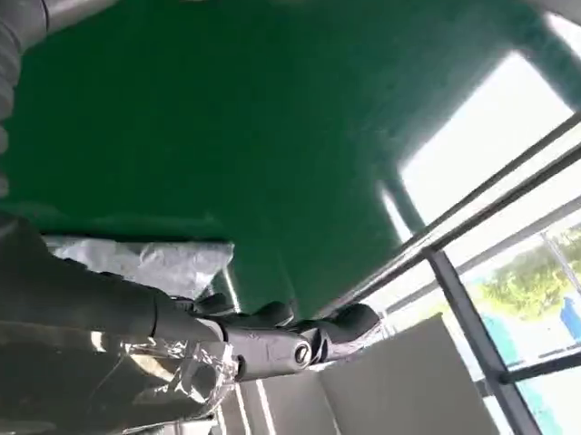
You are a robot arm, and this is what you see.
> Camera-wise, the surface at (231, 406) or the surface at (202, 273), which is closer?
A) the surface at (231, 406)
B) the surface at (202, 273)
B
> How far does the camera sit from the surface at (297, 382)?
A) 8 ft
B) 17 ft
A
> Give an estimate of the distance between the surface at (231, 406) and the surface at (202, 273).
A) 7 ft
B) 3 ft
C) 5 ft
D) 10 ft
A
